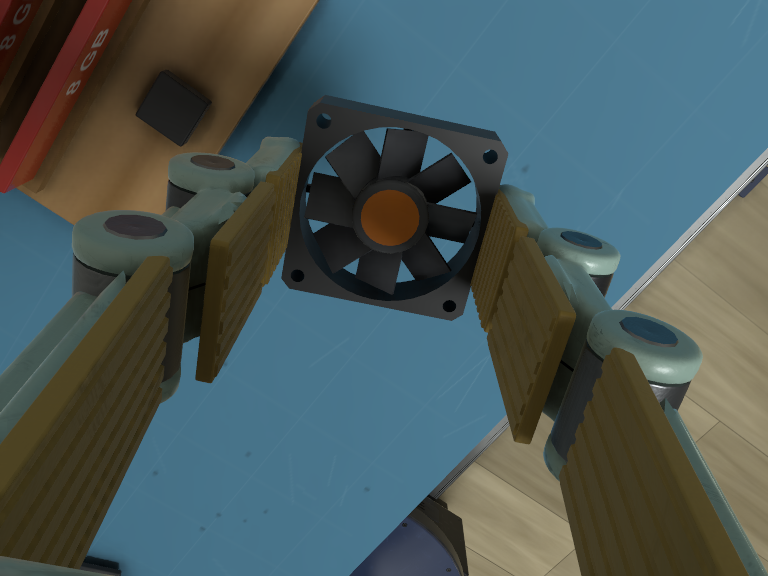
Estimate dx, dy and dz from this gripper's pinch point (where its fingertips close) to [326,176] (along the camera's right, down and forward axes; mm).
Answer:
(-19, -20, 18)

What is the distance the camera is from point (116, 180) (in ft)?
1.070

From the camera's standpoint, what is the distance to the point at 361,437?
1.282 ft

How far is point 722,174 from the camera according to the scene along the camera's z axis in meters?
0.328

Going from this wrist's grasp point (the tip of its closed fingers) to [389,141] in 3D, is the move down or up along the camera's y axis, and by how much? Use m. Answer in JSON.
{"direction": "up", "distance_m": 0.029}

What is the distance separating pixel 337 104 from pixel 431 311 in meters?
0.072

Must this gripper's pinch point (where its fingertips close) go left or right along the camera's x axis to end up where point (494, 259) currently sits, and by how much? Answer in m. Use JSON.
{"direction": "right", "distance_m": 0.030}

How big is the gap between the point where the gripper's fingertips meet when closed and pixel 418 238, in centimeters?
1.8

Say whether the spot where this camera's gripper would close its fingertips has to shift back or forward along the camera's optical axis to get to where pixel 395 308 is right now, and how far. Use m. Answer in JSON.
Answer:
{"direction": "forward", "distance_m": 0.024}

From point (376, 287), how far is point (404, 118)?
0.056 meters

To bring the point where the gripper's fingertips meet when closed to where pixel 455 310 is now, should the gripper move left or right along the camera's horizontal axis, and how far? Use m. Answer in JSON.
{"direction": "right", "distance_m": 0.022}

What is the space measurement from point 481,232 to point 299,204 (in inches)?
2.23

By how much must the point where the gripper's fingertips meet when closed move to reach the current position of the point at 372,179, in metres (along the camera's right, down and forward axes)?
(-0.005, -0.019, 0.014)

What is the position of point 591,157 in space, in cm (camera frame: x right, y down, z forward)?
(9.8, -6.2, 32.6)

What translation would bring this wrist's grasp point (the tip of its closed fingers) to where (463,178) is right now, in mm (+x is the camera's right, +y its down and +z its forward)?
(24, -19, 15)

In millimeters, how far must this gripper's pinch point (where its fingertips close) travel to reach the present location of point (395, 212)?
14

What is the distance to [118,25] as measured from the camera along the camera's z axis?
29.1 centimetres

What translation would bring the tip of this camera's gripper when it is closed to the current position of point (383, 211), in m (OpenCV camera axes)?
(-0.001, -0.009, 0.012)

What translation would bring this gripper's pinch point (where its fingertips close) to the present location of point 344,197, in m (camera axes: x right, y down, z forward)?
(-0.014, -0.014, 0.017)

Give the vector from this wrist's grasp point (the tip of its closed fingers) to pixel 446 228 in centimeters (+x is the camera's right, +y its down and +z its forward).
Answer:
(1.9, -0.4, 2.1)
